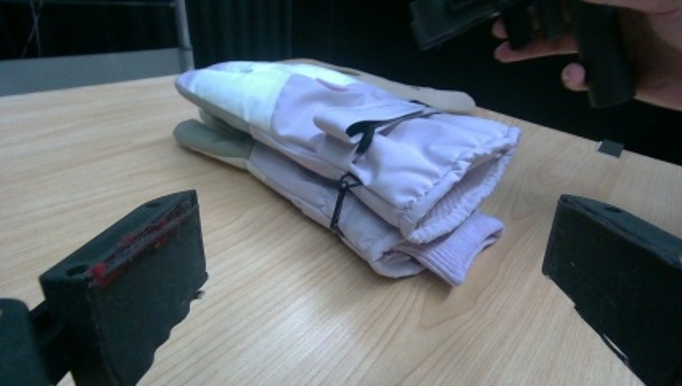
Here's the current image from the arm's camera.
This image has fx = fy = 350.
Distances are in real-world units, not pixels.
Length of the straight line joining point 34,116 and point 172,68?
about 143.3 centimeters

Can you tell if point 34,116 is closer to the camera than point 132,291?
no

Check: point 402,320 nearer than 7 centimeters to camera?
no

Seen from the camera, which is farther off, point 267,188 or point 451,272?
point 267,188

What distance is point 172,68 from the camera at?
about 159.0 centimeters

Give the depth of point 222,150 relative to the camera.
about 26.6 centimeters

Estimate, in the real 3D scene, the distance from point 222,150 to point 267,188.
about 4.8 centimeters

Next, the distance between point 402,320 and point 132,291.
about 13.2 centimeters

